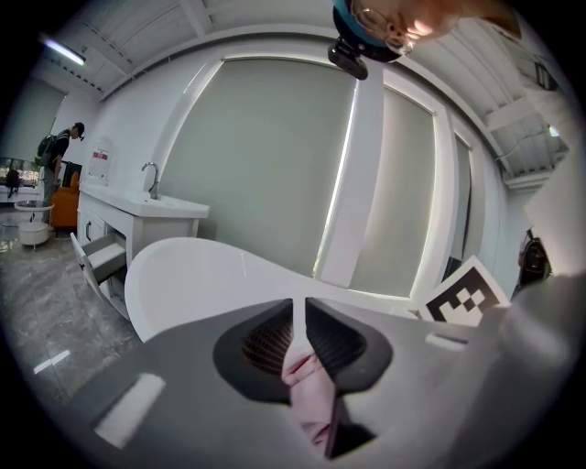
What is the distance between the camera and the spot at (222,190)?
(A) 0.939 metres
(B) 1.898 metres
Answer: (A)
What is the distance between the camera and the spot at (320,208)?
(A) 0.274 metres
(B) 0.959 metres
(C) 0.147 metres
(D) 0.513 metres
Answer: (B)
What is the distance between the camera and the spot at (327,114)?
(A) 1.529 metres
(B) 2.584 metres
(C) 0.905 metres
Answer: (C)
What is the distance between the camera and the spot at (233,123)?
(A) 0.901 metres
(B) 1.364 metres
(C) 0.393 metres
(D) 0.595 metres
Answer: (A)
What is the distance between the camera and the spot at (245,171)?
(A) 1.740 metres
(B) 0.500 metres
(C) 3.246 metres
(D) 0.932 metres
Answer: (D)
What is the distance between the camera and the spot at (397,119)?
(A) 0.881 metres
(B) 0.277 metres
(C) 0.494 metres
Answer: (A)
